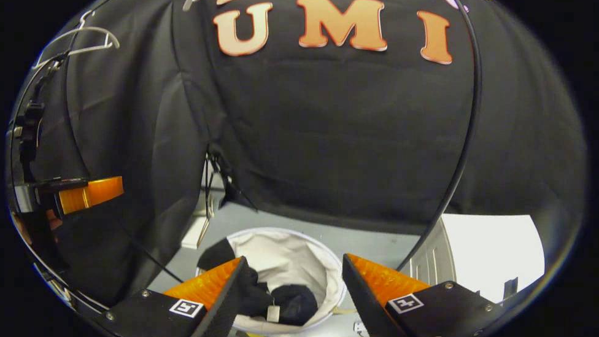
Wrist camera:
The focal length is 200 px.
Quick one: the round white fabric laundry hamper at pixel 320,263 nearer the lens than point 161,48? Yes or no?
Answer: Yes.
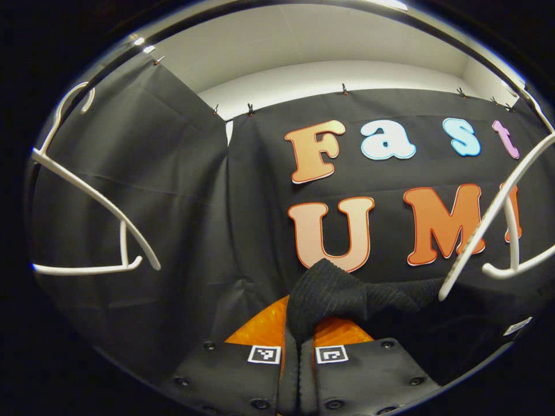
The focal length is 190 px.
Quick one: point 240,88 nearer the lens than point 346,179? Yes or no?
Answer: No.
